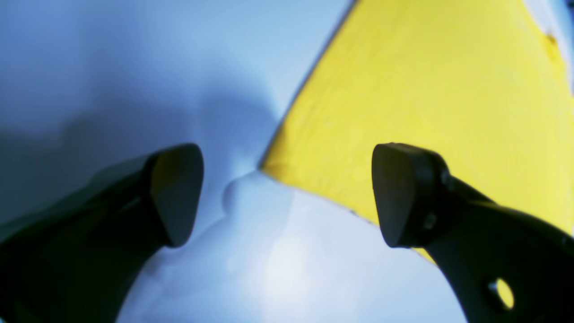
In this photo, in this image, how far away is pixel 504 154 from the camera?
29.7 centimetres

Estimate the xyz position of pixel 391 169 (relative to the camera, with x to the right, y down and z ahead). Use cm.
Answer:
(3.3, 0.2, 8.1)

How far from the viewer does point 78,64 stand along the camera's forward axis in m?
0.108

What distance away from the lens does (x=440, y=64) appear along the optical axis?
0.245 m

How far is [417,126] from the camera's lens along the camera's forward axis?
219 millimetres

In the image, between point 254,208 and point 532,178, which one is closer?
point 254,208

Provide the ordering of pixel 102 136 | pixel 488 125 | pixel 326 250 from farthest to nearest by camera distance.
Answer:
pixel 488 125 > pixel 326 250 > pixel 102 136

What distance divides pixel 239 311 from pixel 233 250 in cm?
3.2

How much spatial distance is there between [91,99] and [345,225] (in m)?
0.158

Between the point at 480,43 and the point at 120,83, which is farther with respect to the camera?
the point at 480,43

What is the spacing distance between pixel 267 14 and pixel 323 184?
115mm

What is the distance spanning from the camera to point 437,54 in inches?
9.63

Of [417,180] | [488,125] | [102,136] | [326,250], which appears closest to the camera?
[417,180]

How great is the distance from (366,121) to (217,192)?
0.122m

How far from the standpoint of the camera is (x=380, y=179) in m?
0.090

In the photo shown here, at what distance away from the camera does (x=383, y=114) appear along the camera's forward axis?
0.199m

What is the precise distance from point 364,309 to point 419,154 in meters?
0.145

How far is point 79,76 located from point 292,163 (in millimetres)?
113

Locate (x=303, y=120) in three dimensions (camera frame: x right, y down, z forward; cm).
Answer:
(0.8, -2.9, 16.1)

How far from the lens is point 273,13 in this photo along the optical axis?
0.156 metres

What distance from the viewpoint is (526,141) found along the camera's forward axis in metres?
0.334

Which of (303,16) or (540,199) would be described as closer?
(303,16)

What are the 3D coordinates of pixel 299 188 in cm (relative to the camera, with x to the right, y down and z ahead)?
(0.5, 1.6, 15.5)
